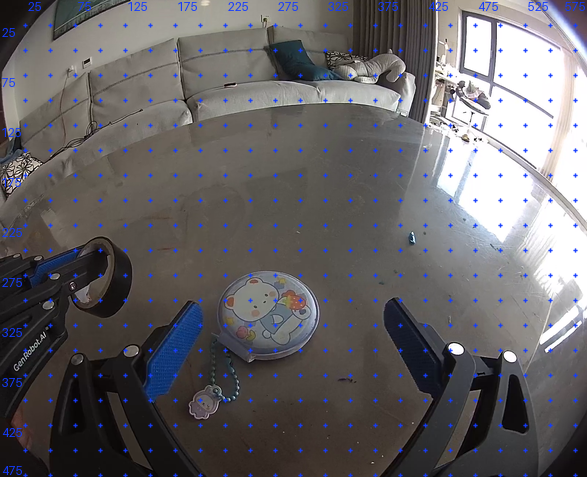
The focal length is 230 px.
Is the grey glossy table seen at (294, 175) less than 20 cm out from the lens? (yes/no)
no

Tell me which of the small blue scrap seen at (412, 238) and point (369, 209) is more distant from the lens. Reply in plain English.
Between the small blue scrap seen at (412, 238) and point (369, 209), the one lying at greater depth is point (369, 209).

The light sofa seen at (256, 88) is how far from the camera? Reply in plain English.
Measured from the camera, the light sofa seen at (256, 88) is 98.2 cm away.

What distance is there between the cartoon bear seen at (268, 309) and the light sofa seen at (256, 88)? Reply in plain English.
The estimated distance from the light sofa seen at (256, 88) to the cartoon bear seen at (268, 309) is 122.7 cm.

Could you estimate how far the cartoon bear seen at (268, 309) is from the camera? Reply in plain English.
The camera sees the cartoon bear seen at (268, 309) at a depth of 11.3 cm.

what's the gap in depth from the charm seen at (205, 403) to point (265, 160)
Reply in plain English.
Measured from the camera, point (265, 160) sits behind the charm seen at (205, 403) by 19.3 cm.

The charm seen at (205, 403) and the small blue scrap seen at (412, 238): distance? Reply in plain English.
The charm seen at (205, 403) and the small blue scrap seen at (412, 238) are 19.8 cm apart.

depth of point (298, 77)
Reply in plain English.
Point (298, 77) sits 128.2 cm from the camera.

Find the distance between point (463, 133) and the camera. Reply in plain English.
Point (463, 133) appears at a camera distance of 201.9 cm.

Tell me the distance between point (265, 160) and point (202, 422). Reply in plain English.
Taking depth into account, point (265, 160) and point (202, 422) are 28.6 cm apart.

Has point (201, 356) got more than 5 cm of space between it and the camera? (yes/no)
yes

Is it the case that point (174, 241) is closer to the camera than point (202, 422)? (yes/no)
no

